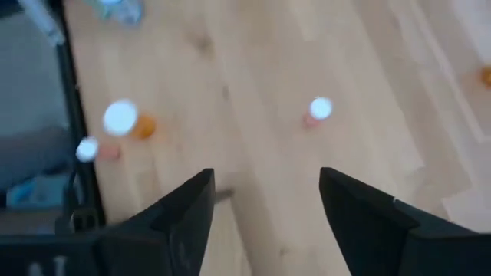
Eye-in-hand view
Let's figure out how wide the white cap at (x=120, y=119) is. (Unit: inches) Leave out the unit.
1.8
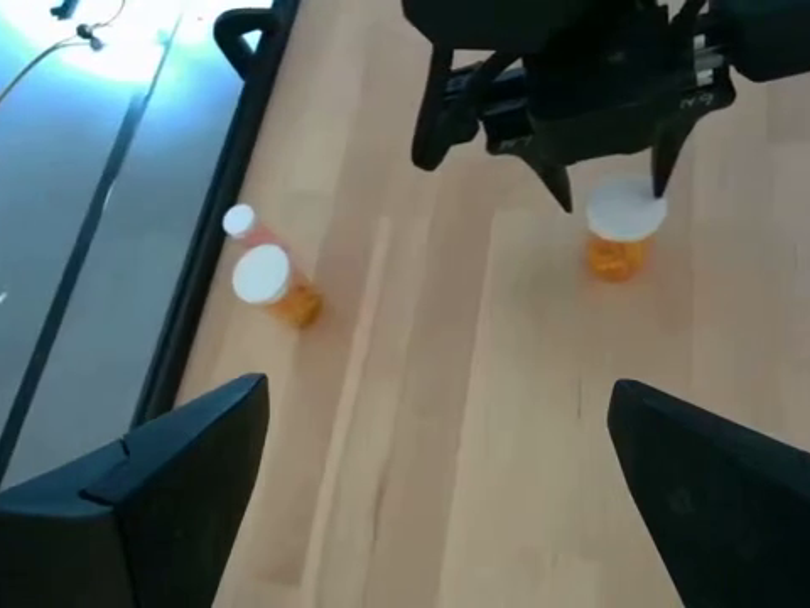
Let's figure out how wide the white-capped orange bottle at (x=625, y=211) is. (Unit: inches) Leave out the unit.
1.6
